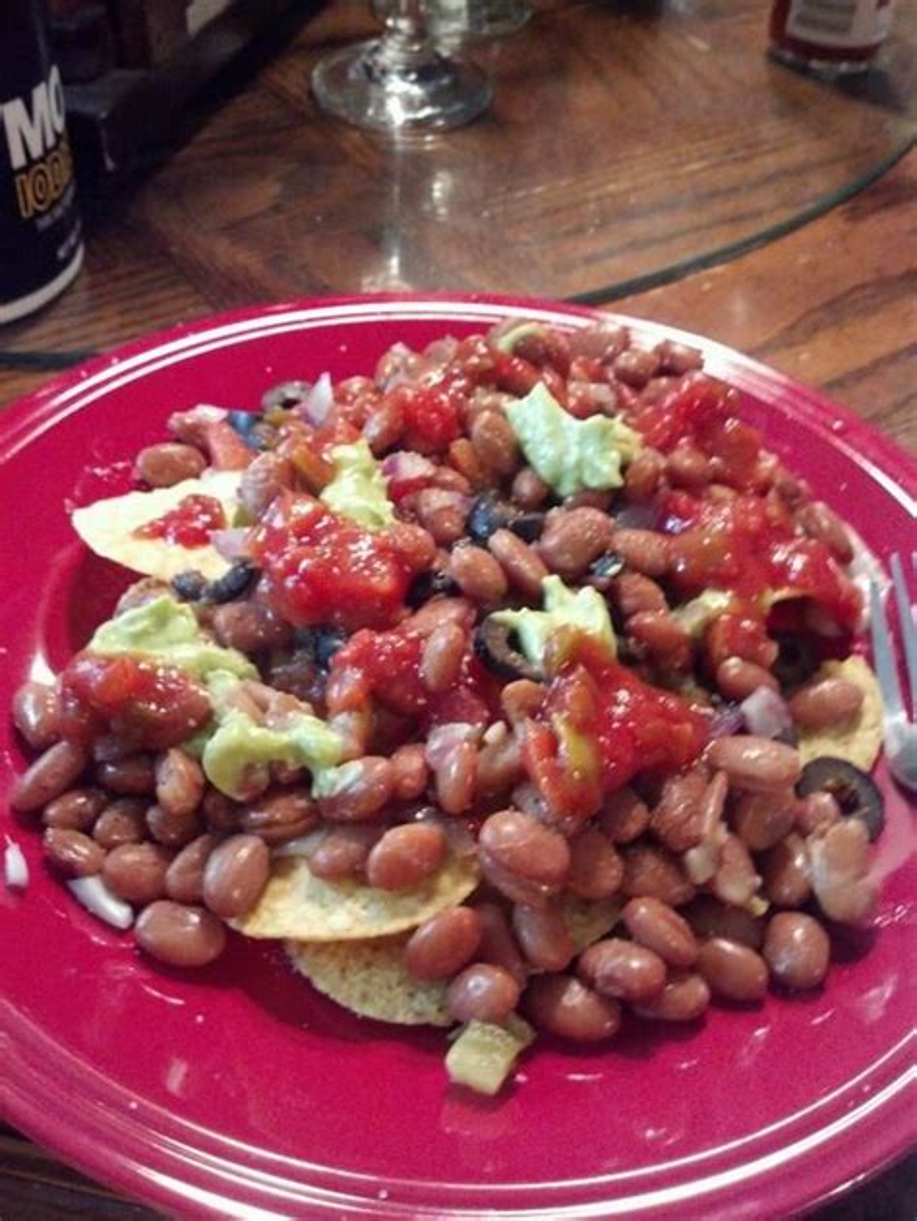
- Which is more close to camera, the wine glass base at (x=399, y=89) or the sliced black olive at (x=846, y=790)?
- Should be the sliced black olive.
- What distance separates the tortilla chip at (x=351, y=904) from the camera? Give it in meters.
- 0.462 m or so.
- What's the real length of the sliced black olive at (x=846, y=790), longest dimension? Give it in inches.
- It's about 0.8 in long.
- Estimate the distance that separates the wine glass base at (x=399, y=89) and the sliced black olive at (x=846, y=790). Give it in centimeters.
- It comes to 39.6 cm.
